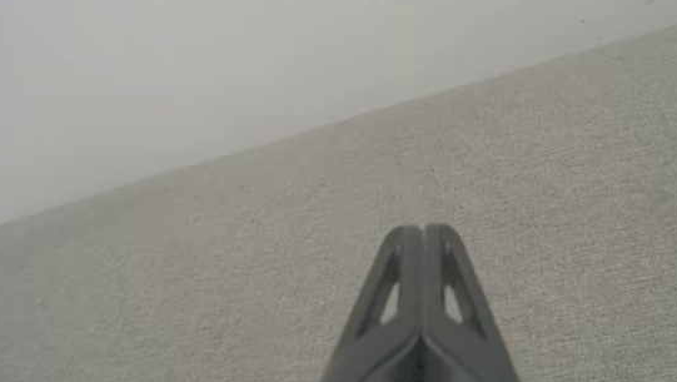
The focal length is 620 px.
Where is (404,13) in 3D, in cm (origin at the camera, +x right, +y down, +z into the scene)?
(6.8, -18.3, 63.1)

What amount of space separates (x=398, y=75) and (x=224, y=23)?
0.635 feet

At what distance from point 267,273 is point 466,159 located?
128mm

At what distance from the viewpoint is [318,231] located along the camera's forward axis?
0.351 meters

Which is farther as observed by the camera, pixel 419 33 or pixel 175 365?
pixel 419 33

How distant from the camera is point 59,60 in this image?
743mm

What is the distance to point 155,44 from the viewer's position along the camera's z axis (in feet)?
2.322

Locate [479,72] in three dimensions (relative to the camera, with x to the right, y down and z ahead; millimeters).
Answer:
(150, -127, 646)

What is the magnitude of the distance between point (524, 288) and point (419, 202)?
0.315 feet

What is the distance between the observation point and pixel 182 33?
2.279ft

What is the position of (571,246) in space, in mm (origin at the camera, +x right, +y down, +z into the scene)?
(100, 24, 256)

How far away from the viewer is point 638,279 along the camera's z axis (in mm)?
228

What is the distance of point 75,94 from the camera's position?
76.4 cm

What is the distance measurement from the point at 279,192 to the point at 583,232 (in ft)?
0.710

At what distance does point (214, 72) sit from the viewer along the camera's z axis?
71.3 centimetres

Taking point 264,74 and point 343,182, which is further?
point 264,74

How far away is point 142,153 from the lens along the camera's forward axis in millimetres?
793

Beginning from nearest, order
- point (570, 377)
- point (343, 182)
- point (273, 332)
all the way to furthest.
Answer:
point (570, 377) → point (273, 332) → point (343, 182)

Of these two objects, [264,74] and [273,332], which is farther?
[264,74]

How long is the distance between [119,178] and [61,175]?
0.253ft

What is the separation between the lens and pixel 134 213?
1.650 feet

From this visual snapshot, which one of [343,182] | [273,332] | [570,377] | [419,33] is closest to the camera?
[570,377]

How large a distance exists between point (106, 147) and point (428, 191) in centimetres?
56.8
